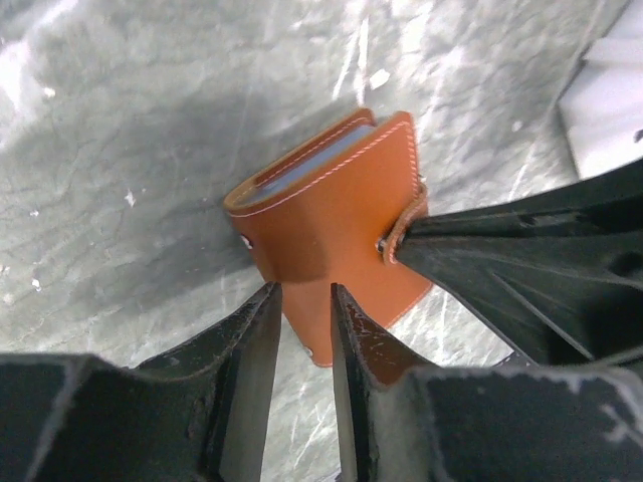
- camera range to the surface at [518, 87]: 21 cm
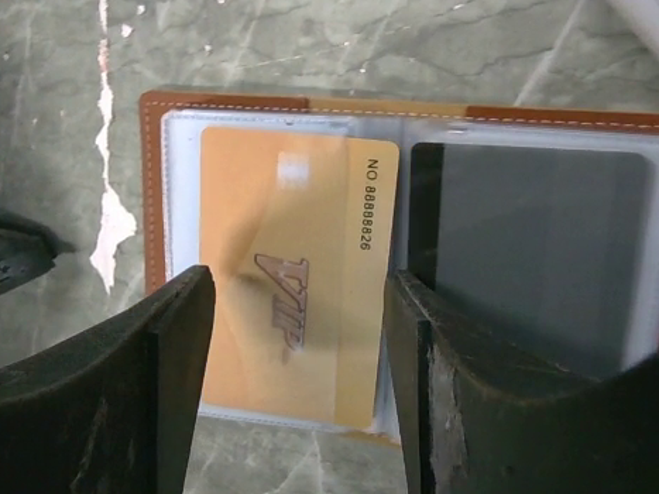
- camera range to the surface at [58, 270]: 21 cm
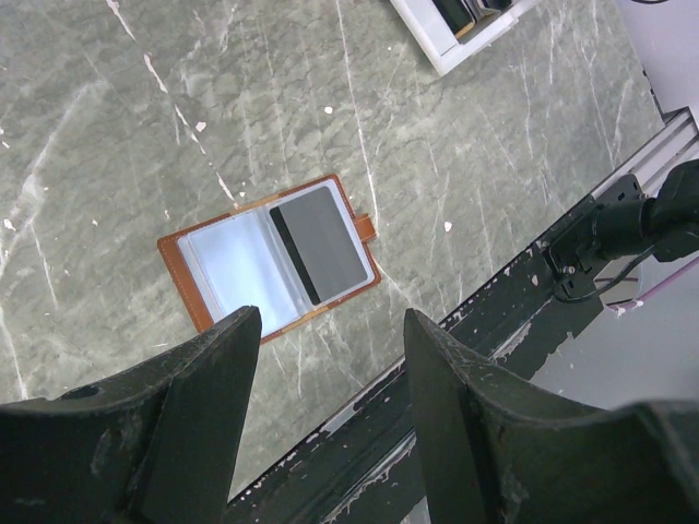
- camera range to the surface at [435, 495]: 10 cm
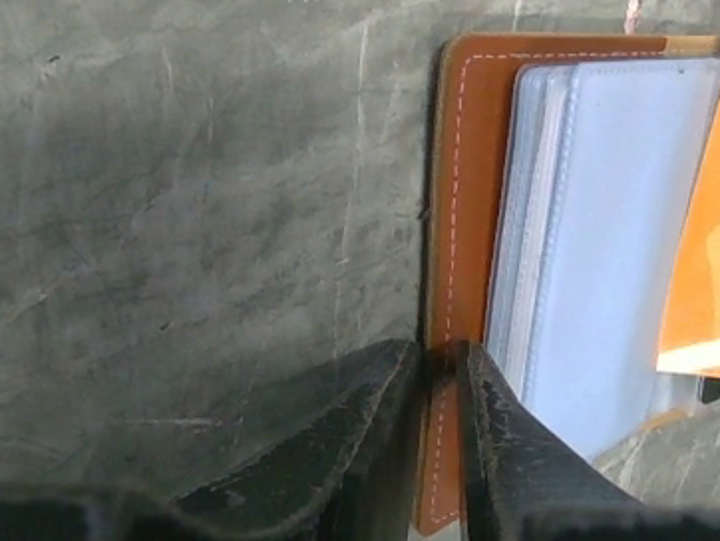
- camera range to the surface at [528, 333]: 15 cm
